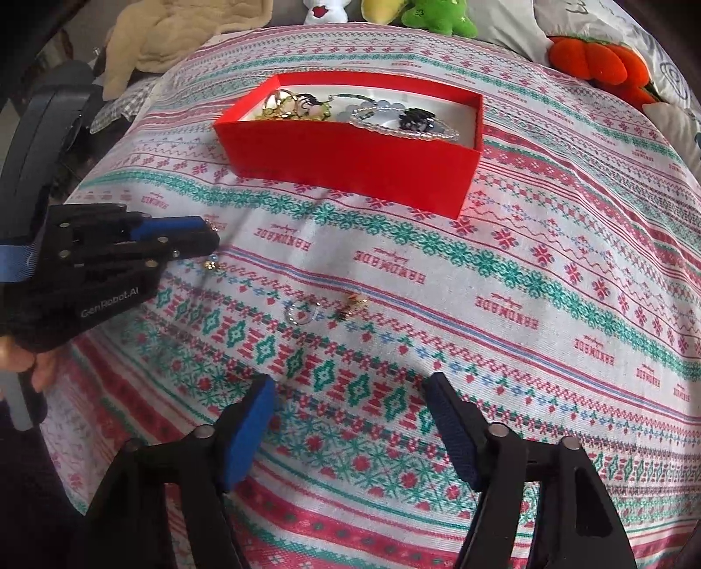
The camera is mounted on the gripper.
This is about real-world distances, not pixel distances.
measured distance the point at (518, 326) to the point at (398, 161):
0.115 meters.
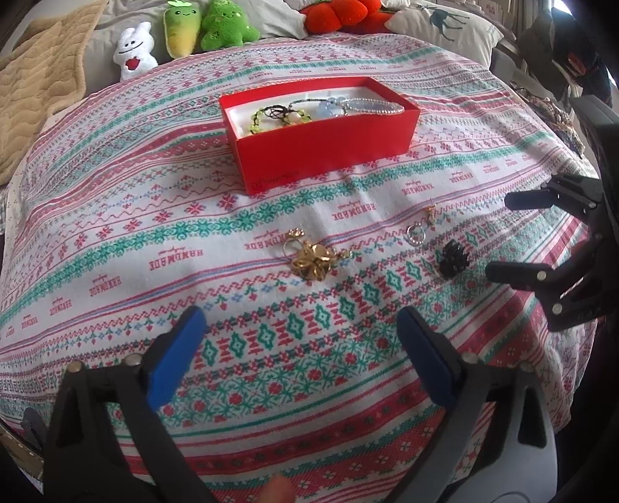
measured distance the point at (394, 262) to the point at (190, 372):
0.150 meters.
